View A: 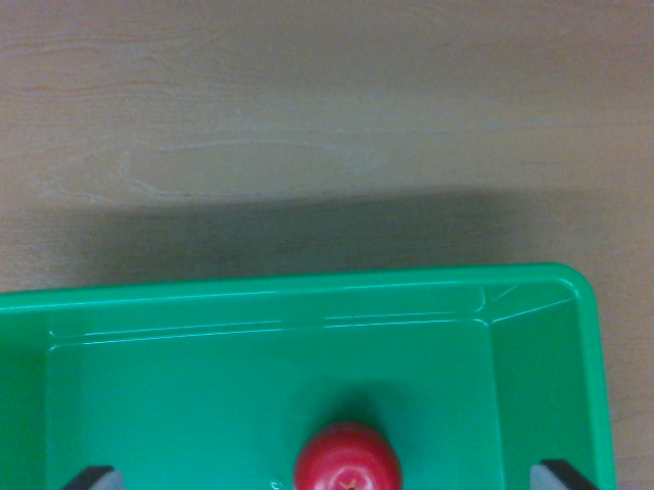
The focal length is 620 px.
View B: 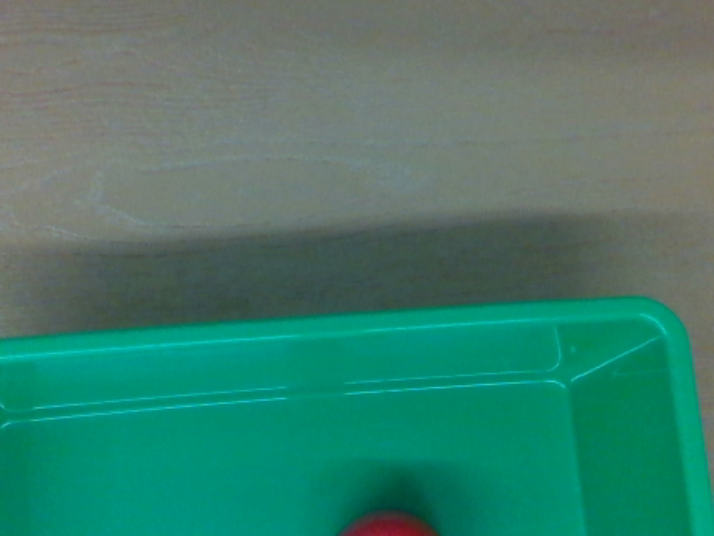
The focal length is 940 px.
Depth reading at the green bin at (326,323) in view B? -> Roughly 45.7 cm from the viewpoint.
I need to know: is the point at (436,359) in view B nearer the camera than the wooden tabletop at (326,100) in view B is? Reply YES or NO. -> YES
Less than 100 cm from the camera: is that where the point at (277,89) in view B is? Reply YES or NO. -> YES
